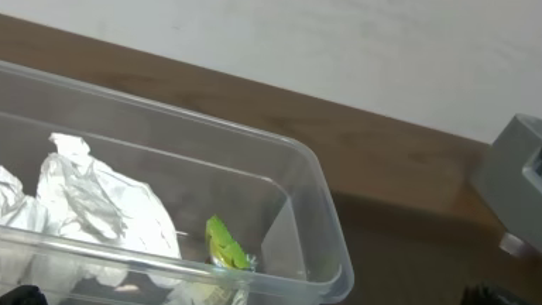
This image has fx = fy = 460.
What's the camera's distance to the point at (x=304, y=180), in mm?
295 mm
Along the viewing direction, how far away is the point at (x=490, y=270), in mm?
442 mm
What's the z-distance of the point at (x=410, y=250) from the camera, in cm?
42.3 cm
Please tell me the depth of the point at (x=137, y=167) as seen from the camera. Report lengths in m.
0.306 m
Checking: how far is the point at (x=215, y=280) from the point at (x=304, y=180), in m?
0.120 m
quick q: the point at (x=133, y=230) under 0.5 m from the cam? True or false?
True
